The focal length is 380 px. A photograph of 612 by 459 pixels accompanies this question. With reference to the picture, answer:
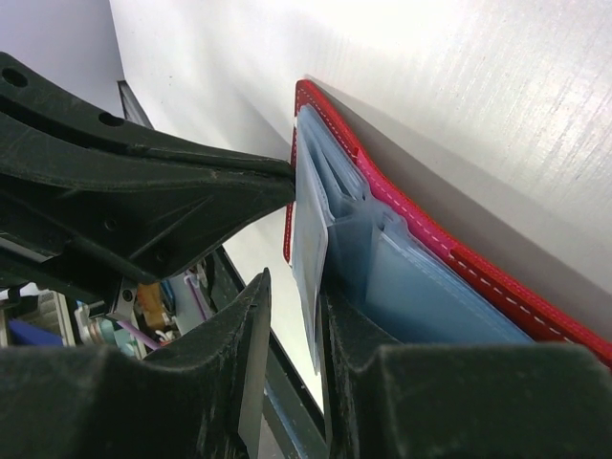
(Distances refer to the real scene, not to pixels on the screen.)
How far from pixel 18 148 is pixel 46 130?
0.018 m

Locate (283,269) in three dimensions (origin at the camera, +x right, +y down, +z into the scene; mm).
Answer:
(-15, 23, 230)

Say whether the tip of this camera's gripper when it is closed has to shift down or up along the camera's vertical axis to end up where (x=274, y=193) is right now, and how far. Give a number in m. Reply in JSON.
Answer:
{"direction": "up", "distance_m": 0.036}

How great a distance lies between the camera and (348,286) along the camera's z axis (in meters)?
0.129

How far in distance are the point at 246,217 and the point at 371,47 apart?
91 mm

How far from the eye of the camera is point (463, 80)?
94 millimetres

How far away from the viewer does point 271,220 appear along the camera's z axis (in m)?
0.225

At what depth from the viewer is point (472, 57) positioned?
0.294 ft

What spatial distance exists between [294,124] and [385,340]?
11.5 cm

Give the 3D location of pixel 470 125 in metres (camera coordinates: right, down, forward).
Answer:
(0.041, -0.027, 0.095)

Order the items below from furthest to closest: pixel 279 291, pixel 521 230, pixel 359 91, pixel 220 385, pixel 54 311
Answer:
pixel 54 311, pixel 279 291, pixel 359 91, pixel 521 230, pixel 220 385

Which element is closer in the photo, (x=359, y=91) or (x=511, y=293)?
(x=511, y=293)

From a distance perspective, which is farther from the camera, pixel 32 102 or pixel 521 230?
pixel 32 102

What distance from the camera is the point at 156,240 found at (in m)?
0.165

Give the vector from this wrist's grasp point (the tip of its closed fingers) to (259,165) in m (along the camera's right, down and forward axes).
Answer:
(-0.015, -0.048, 0.015)

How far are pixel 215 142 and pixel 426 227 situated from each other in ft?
0.686

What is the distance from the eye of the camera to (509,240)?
0.095m

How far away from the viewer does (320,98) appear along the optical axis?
140 millimetres

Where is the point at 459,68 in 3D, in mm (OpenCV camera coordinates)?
(38, -41, 93)

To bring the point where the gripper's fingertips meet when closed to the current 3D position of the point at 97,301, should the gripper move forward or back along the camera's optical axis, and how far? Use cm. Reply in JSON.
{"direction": "forward", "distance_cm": 1.9}

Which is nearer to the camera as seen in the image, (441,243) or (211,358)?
(211,358)

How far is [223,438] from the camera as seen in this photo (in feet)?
0.231

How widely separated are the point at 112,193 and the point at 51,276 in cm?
4.3

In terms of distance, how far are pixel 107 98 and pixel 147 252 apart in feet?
1.787

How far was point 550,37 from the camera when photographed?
75 millimetres

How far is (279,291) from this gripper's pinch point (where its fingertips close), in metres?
0.100

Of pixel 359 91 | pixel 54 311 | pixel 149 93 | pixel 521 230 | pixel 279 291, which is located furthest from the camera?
pixel 54 311
